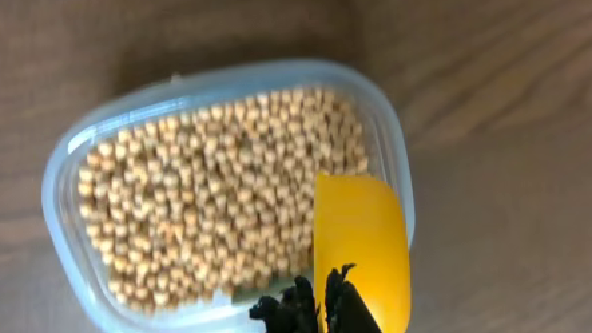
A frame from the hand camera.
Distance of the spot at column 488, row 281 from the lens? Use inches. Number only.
12.1

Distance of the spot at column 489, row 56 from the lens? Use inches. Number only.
10.5

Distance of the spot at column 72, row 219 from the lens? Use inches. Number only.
7.6

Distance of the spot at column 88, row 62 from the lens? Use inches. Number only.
9.4

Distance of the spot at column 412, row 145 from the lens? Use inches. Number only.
10.8

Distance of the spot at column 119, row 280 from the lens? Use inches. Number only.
8.1

